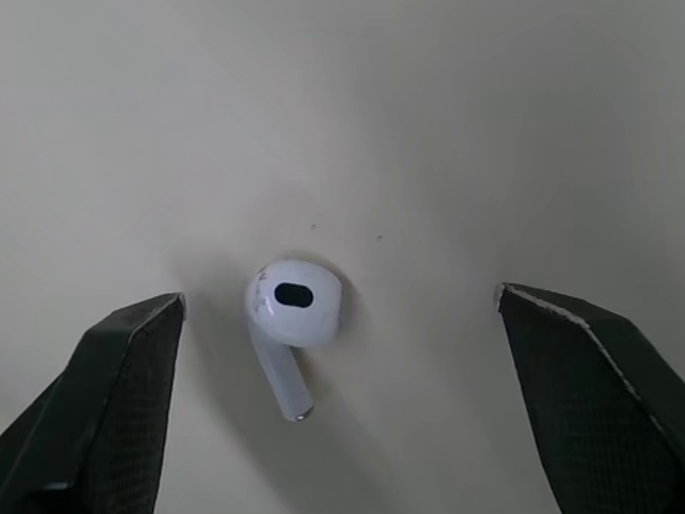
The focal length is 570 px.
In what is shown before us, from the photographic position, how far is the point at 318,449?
12.8cm

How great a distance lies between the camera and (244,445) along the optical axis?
12.8cm

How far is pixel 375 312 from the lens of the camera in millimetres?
119

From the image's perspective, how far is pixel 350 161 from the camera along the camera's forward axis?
0.11 meters

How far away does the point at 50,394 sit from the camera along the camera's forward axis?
2.63 inches

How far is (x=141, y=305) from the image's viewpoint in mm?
96

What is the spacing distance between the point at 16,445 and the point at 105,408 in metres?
0.01

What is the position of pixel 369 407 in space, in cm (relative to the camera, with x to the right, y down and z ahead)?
(0.6, 3.3, 12.4)

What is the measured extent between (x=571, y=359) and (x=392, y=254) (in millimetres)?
45

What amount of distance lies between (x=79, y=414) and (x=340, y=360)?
67mm

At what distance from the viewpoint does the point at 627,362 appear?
0.232 ft

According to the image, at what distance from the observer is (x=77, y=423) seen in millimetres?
61

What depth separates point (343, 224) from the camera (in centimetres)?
11.6

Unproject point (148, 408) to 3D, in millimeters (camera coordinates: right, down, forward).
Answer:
(-27, 21, 78)

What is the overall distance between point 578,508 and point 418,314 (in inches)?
1.93

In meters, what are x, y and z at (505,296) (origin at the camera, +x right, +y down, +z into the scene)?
(0.030, 0.008, 0.109)

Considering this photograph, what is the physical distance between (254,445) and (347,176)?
6.4cm

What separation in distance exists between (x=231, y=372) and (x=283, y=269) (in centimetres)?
2.9

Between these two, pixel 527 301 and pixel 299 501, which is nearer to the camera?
pixel 527 301

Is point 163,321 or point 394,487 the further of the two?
point 394,487
